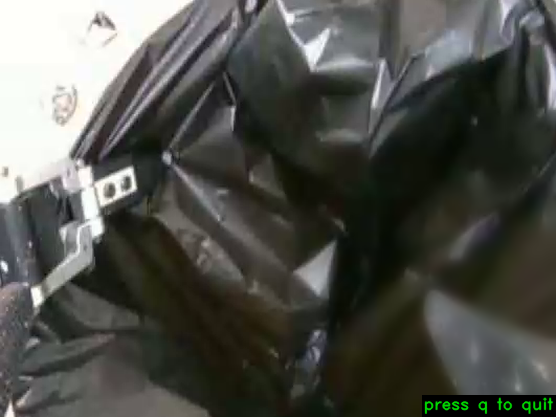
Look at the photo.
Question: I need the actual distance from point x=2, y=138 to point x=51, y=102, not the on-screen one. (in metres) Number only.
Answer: 0.075

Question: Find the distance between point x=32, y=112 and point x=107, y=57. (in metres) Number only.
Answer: 0.115

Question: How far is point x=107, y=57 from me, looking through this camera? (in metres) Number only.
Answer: 0.676

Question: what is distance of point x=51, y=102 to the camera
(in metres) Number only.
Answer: 0.655

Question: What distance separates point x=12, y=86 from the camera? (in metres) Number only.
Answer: 0.670

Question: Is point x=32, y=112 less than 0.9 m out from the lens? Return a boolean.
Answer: True

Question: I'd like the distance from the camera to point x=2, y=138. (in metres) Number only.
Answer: 0.637

